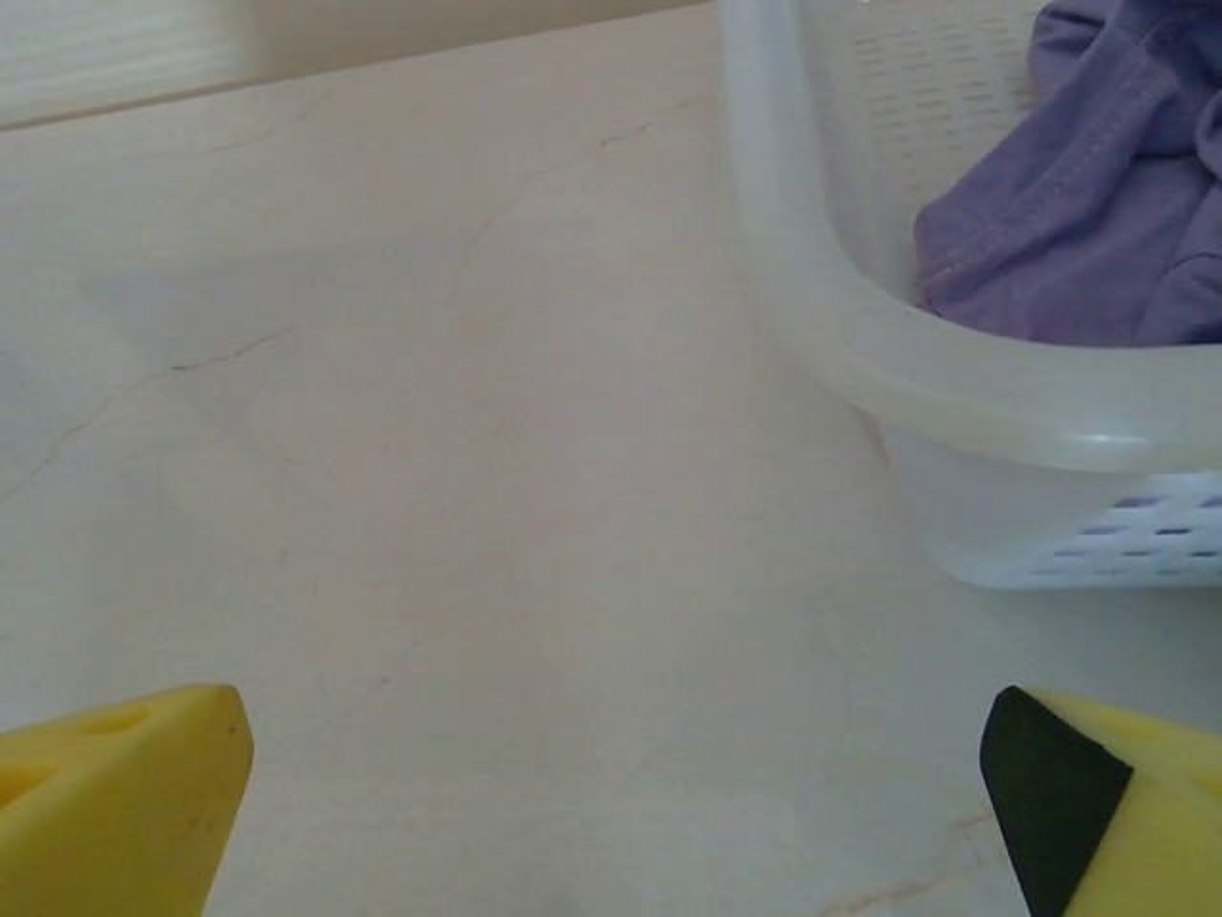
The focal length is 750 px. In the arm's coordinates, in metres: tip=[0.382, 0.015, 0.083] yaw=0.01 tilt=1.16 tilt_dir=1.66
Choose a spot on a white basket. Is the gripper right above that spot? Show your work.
White basket: pixel (898, 363)
Going straight down, the gripper lands at: (679, 846)
Offset right in the picture: about 0.035 m
Offset up in the picture: about 0.022 m
Picture right, in the arm's axes = (cos(yaw), sin(yaw)) = (cos(0.01), sin(0.01)) = (1.000, 0.010)
Picture up, in the arm's axes = (-sin(yaw), cos(yaw)) = (-0.010, 1.000)
Move = offset right * picture right + offset up * picture up = 0.035 * (1.000, 0.010) + 0.022 * (-0.010, 1.000) = (0.035, 0.022) m
Goal = tip + move = (0.382, 0.015) + (0.035, 0.022) = (0.417, 0.037) m
Length of the move = sqrt(0.035^2 + 0.022^2) = 0.041 m
Lined up (within 0.02 m)? 0.041 >= 0.02, so no
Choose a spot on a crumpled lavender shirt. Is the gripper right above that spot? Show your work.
Crumpled lavender shirt: pixel (1098, 201)
Going straight down, the gripper lands at: (679, 846)
Offset right in the picture: about 0.119 m
Offset up in the picture: about 0.141 m
Picture right, in the arm's axes = (cos(yaw), sin(yaw)) = (cos(0.01), sin(0.01)) = (1.000, 0.010)
Picture up, in the arm's axes = (-sin(yaw), cos(yaw)) = (-0.010, 1.000)
Move = offset right * picture right + offset up * picture up = 0.119 * (1.000, 0.010) + 0.141 * (-0.010, 1.000) = (0.118, 0.142) m
Goal = tip + move = (0.382, 0.015) + (0.118, 0.142) = (0.500, 0.157) m
Length of the move = sqrt(0.118^2 + 0.142^2) = 0.185 m
Lined up (within 0.02 m)? 0.185 >= 0.02, so no
